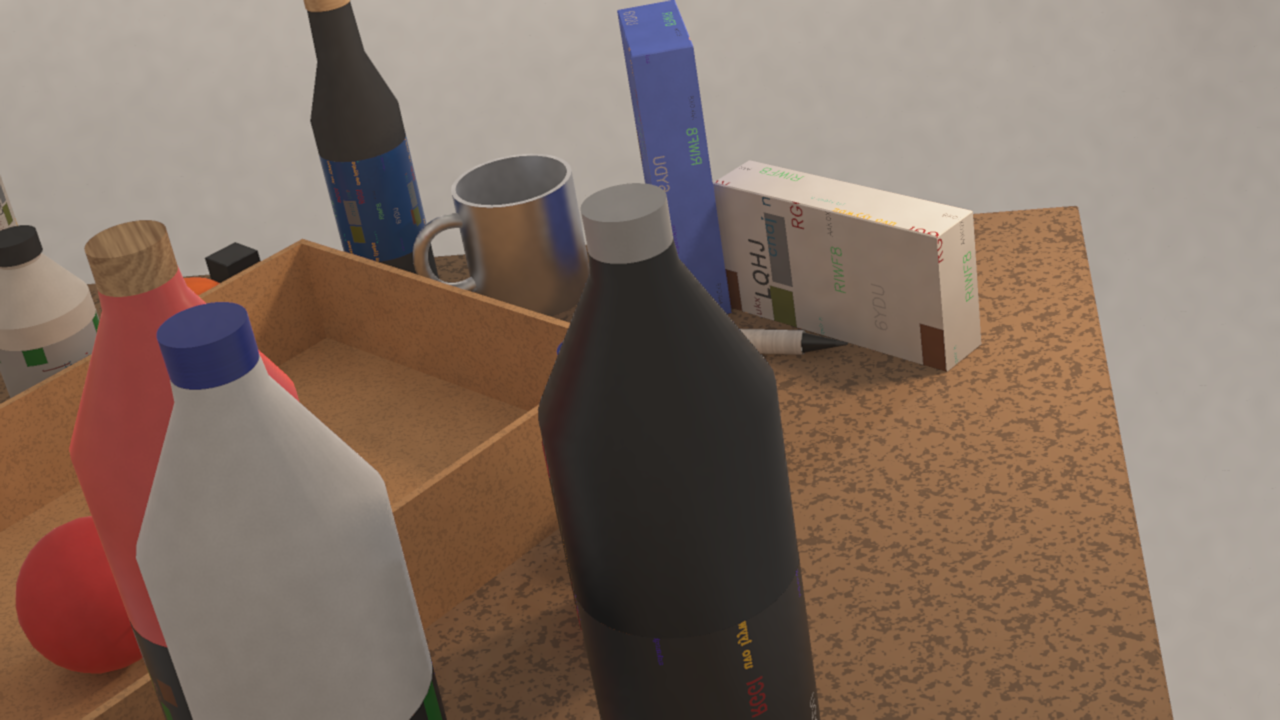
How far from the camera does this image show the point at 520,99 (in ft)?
11.427

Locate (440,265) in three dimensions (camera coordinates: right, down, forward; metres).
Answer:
(-0.144, -0.068, 1.325)

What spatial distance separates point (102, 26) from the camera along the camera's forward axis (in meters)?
4.271

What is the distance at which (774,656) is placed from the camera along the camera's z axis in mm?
693

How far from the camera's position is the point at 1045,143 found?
297.4 cm

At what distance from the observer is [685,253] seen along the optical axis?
1.173 metres

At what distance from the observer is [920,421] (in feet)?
3.465

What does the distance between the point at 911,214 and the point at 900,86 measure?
7.352 ft

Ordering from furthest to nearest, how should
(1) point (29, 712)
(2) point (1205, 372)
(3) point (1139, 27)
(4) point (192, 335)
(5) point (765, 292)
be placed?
(3) point (1139, 27) > (2) point (1205, 372) > (5) point (765, 292) > (1) point (29, 712) > (4) point (192, 335)

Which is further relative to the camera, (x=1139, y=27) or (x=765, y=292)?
(x=1139, y=27)

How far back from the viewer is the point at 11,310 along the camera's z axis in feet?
3.604

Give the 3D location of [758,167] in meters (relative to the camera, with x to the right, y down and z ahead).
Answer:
(0.075, -0.122, 1.169)

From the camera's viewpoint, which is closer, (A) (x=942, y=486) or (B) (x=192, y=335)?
(B) (x=192, y=335)

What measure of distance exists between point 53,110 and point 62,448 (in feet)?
9.515

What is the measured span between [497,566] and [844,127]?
225.9cm

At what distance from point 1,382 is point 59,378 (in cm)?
19.3

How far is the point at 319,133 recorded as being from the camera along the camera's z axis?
3.985 feet
